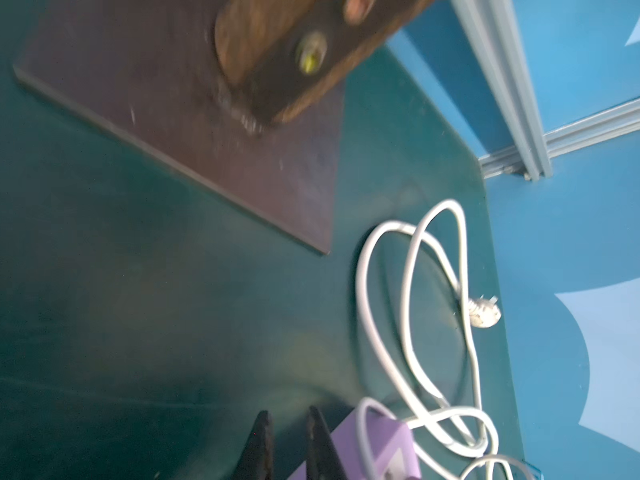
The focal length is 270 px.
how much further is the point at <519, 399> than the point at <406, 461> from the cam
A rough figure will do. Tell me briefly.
Close to 371 mm.
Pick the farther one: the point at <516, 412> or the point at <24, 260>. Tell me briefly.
the point at <516, 412>
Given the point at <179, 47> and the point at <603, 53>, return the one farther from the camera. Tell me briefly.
Farther: the point at <603, 53>
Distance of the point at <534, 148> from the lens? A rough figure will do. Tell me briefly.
The depth is 462 mm.
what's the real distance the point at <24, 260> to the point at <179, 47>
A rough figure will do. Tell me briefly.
Roughly 94 mm.
